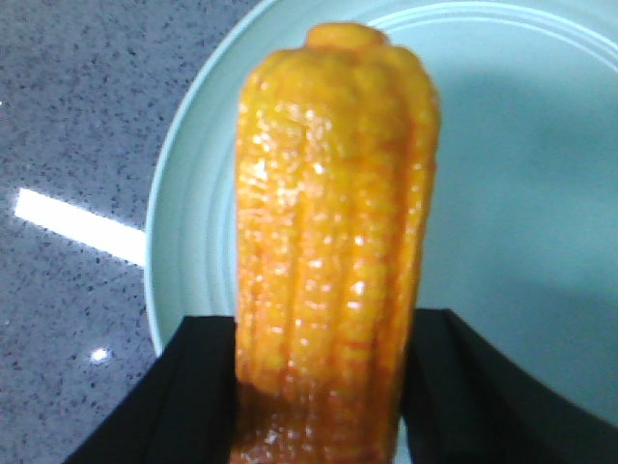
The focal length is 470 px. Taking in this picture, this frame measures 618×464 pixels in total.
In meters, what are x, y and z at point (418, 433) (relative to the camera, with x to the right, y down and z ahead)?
(0.022, 0.041, 0.093)

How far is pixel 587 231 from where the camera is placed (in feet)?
0.47

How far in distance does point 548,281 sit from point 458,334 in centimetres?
6.4

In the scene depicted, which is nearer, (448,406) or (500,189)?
(448,406)

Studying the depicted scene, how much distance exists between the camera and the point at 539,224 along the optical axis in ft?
0.49

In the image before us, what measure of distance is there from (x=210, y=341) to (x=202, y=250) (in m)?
0.09

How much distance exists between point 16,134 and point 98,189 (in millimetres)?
68

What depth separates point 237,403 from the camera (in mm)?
100

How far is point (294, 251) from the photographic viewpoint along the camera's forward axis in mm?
91

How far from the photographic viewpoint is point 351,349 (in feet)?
0.31

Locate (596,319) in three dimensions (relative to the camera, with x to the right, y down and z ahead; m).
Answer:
(0.085, 0.029, 0.141)

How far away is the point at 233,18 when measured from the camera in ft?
0.69

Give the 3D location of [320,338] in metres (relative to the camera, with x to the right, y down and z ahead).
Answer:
(0.003, 0.023, 0.093)

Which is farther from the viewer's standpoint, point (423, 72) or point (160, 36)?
point (160, 36)

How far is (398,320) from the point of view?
9.6cm

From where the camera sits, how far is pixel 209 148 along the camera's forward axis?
188 mm

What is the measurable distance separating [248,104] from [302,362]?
0.05m

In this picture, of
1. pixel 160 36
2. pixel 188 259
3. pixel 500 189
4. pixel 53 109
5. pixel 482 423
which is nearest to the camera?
pixel 482 423

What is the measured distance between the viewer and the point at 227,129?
0.622ft

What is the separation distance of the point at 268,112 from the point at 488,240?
0.10 m

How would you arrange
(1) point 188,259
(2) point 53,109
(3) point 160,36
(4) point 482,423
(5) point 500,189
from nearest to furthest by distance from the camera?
(4) point 482,423
(5) point 500,189
(1) point 188,259
(3) point 160,36
(2) point 53,109

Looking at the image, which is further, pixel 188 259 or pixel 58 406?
pixel 58 406

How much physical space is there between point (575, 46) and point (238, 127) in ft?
0.37
